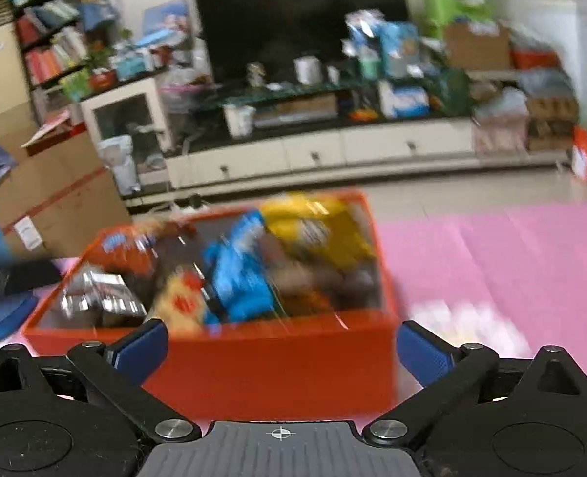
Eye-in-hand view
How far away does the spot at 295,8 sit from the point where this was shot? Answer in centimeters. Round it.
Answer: 146
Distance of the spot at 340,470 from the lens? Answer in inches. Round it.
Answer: 2
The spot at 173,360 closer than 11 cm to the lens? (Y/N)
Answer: N.
